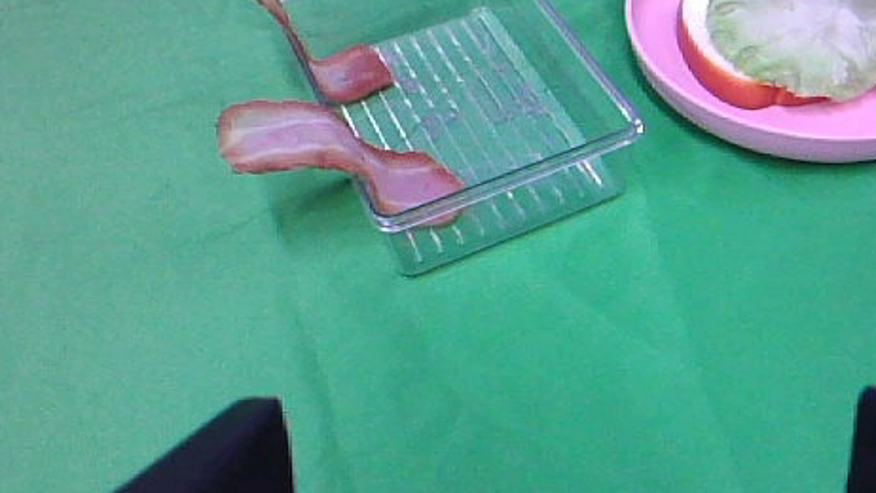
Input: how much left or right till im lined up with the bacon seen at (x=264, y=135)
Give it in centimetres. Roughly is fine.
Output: left: 13
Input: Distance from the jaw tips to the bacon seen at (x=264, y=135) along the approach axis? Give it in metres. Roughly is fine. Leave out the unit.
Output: 0.29
